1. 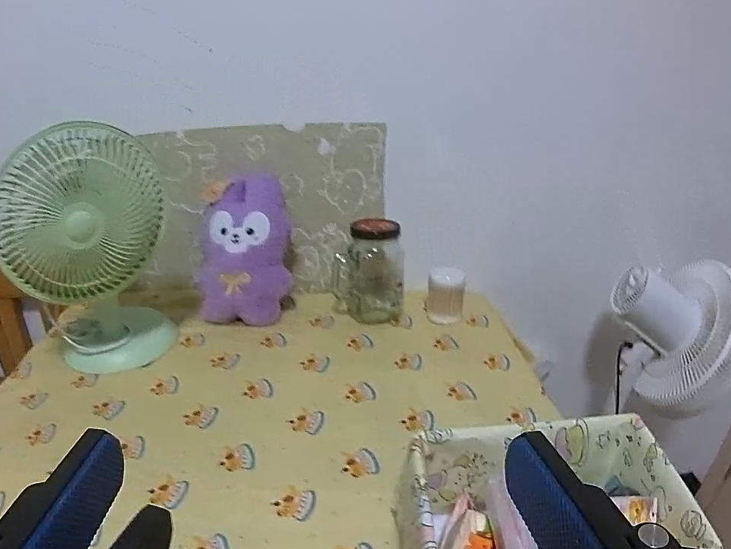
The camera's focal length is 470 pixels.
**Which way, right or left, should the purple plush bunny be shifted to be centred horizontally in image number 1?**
right

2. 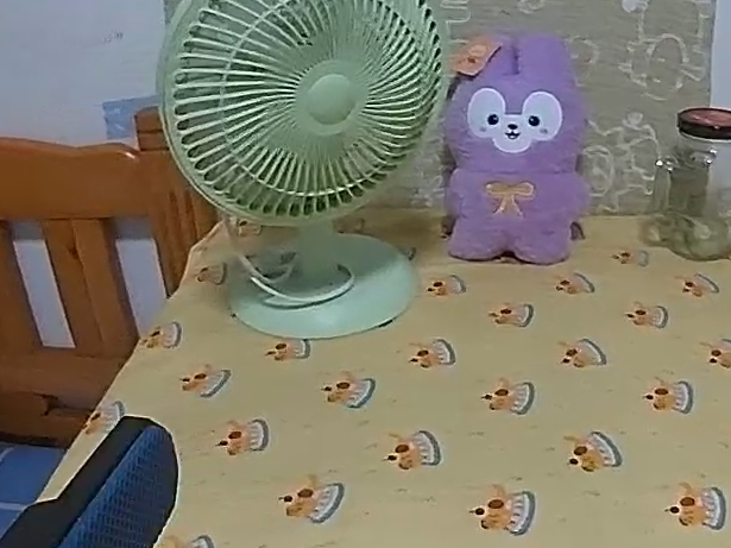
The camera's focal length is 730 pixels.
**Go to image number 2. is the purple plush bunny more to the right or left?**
right

